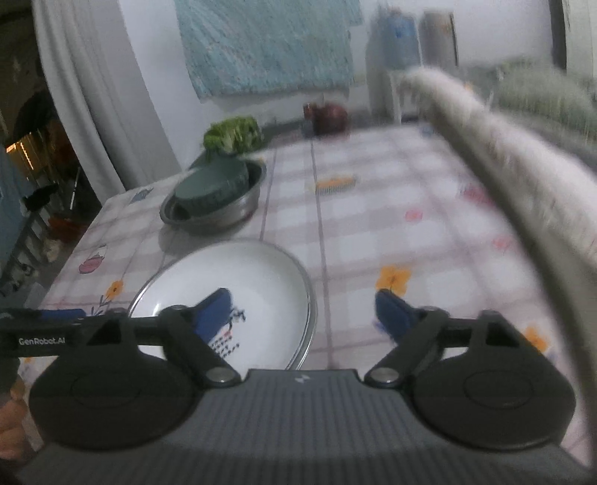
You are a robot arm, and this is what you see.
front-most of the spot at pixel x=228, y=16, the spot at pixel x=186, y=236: the spot at pixel x=186, y=236
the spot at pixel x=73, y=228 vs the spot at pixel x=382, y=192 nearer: the spot at pixel x=382, y=192
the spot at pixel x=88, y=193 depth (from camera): 63.2 in
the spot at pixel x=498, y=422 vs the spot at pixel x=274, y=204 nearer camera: the spot at pixel x=498, y=422
